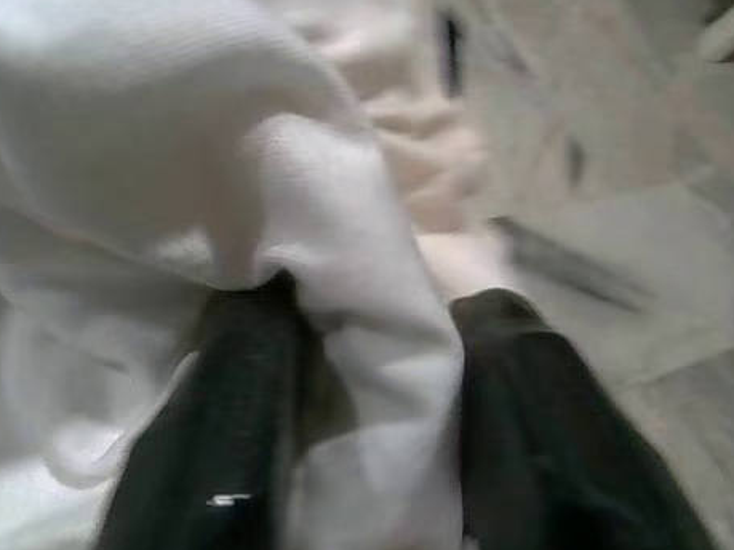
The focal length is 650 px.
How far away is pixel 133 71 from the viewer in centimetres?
6.0

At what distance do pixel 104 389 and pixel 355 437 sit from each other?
0.141 ft

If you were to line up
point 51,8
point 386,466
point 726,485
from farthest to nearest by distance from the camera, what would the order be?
point 726,485
point 386,466
point 51,8

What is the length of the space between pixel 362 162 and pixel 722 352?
1.188 metres

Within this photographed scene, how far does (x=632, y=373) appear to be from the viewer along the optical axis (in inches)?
40.09

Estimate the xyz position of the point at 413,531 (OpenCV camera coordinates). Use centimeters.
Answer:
(0.6, 3.2, 8.2)

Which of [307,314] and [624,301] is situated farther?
[624,301]

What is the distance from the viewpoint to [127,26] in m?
0.059

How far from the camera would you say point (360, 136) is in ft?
0.240

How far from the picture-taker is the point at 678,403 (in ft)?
3.379

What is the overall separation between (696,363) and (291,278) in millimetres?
1136

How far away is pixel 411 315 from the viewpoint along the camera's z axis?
0.075m

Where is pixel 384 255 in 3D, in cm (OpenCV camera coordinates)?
(0.2, -0.2, 7.3)

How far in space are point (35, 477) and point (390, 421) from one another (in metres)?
0.057

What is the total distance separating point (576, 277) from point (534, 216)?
4.53 inches

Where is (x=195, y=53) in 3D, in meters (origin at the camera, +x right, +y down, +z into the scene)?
(-0.016, -0.021, 0.061)

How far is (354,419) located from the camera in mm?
81

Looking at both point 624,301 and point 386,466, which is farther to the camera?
point 624,301

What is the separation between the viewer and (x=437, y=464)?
8.1 cm

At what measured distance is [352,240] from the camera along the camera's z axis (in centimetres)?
7.2

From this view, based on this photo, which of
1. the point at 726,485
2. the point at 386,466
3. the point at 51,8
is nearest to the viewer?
the point at 51,8
